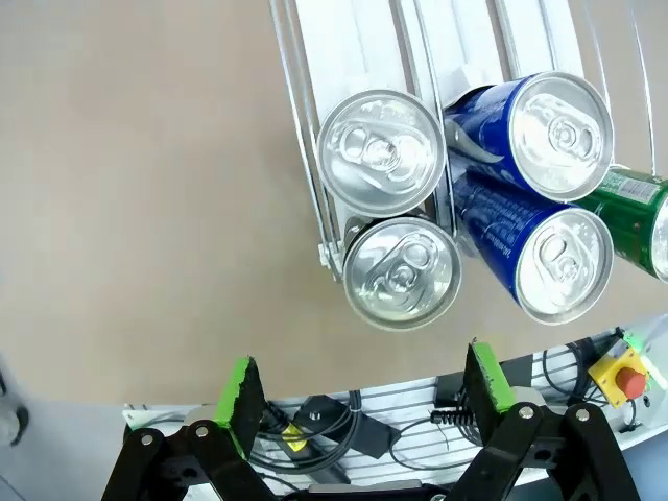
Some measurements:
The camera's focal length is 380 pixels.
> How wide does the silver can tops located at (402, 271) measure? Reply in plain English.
Side to side, the width of the silver can tops located at (402, 271) is about 2.0 inches.
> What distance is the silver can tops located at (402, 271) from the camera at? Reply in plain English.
The silver can tops located at (402, 271) lies at roughly 6.3 inches from the camera.
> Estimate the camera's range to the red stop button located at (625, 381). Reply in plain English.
The camera sees the red stop button located at (625, 381) at a depth of 15.0 inches.
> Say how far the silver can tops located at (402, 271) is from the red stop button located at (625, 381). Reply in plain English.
The vector from the silver can tops located at (402, 271) to the red stop button located at (625, 381) has a length of 18.1 inches.
